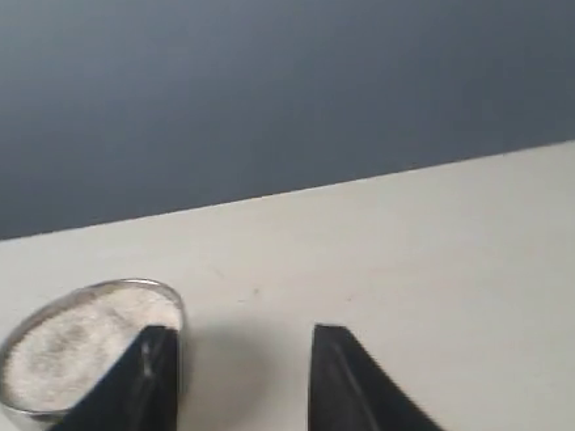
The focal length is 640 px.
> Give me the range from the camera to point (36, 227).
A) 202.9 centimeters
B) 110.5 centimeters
B) 110.5 centimeters
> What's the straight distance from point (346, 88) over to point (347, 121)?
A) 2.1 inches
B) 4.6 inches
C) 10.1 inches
A) 2.1 inches
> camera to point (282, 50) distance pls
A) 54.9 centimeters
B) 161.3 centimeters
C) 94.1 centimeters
C) 94.1 centimeters
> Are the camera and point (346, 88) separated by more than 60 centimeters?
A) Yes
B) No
A) Yes
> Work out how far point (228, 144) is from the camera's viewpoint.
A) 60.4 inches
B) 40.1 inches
B) 40.1 inches
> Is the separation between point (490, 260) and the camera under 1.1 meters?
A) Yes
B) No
A) Yes
